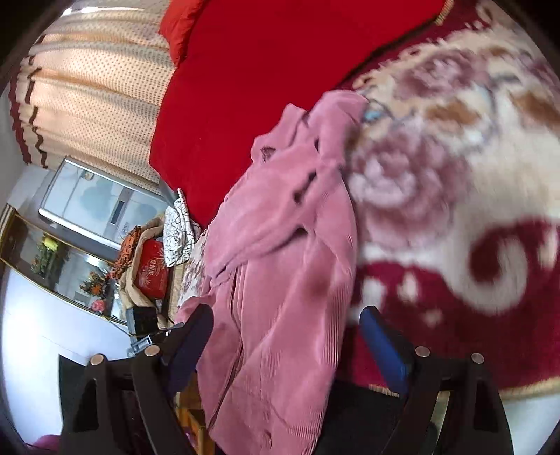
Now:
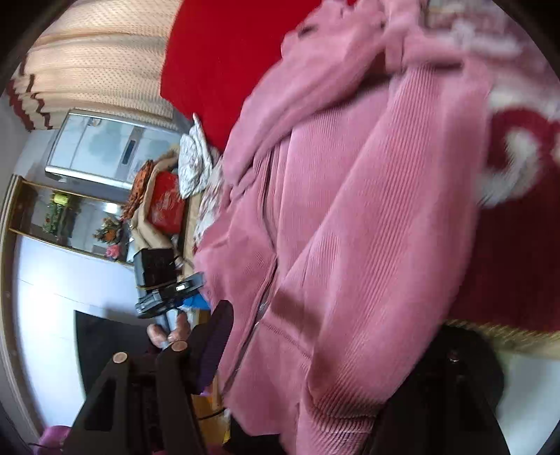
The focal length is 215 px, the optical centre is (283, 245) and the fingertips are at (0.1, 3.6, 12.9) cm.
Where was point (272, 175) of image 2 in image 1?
[236, 286]
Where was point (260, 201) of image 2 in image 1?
[229, 301]
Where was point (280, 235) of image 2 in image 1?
[242, 331]
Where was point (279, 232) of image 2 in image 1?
[245, 329]
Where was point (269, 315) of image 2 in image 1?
[238, 381]
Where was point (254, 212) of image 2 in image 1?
[226, 306]
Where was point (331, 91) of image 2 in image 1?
[268, 245]
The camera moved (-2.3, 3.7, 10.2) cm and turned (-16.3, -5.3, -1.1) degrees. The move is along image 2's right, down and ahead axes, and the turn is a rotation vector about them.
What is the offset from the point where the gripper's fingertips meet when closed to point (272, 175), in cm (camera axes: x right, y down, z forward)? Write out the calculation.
In image 1: (236, 286)
Lens distortion: too large to triangulate
Depth by eye ≈ 17.8 cm
Right of the camera ≈ -0.9 cm
Down from the camera ≈ -6.1 cm
Offset = (right, down, depth) - fingertips = (-0.9, -6.1, 17.8) - (0.1, 3.6, 12.9) = (-1.0, -9.7, 4.9) cm
Between the fingers? no
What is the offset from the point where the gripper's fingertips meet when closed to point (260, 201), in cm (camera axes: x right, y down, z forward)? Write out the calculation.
In image 1: (229, 301)
Lens distortion: too large to triangulate
Depth by eye ≈ 20.7 cm
Right of the camera ≈ -2.3 cm
Down from the camera ≈ -4.4 cm
Offset = (right, down, depth) - fingertips = (-2.3, -4.4, 20.7) - (0.1, 3.6, 12.9) = (-2.4, -8.0, 7.8) cm
Between the fingers? no
